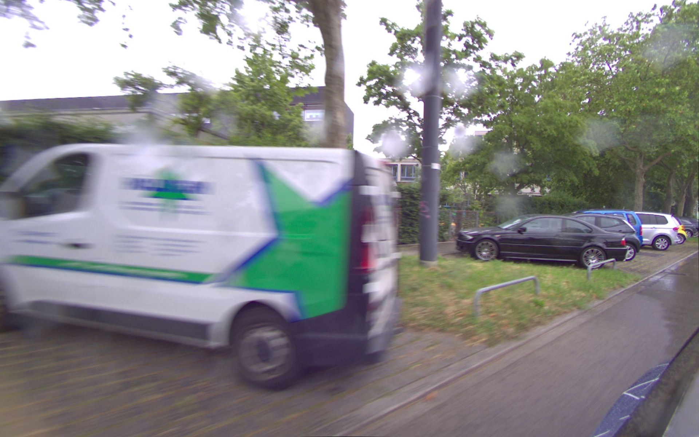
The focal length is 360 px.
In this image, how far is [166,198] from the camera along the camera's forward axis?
310 centimetres

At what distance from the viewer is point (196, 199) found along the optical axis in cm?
302

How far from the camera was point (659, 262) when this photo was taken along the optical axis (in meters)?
11.3

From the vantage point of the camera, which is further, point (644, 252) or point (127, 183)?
point (644, 252)

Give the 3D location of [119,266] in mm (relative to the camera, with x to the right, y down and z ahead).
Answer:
(-2003, 441, 3209)

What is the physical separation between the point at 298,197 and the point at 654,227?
18971 mm

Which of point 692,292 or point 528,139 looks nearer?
point 692,292

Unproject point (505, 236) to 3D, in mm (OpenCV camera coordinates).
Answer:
(4434, 583, 9986)

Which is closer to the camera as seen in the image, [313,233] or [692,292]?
[313,233]

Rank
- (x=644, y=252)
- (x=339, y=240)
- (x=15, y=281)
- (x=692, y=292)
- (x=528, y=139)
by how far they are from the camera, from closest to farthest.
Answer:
1. (x=339, y=240)
2. (x=15, y=281)
3. (x=692, y=292)
4. (x=644, y=252)
5. (x=528, y=139)

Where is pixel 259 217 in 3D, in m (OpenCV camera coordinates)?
(-0.69, 0.03, 2.89)

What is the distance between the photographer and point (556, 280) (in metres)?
7.21

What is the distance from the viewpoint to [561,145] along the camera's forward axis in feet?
57.6

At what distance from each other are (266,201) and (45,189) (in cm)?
232

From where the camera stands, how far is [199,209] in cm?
301

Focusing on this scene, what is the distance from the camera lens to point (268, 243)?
2852 millimetres

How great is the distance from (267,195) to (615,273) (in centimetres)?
858

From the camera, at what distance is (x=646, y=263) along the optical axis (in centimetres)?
1089

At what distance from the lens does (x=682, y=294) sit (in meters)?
6.99

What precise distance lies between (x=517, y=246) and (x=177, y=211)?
9.29 metres

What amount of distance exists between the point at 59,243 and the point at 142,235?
955mm

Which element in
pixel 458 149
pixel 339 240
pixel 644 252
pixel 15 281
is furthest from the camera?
pixel 458 149

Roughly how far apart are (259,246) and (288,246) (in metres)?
0.25
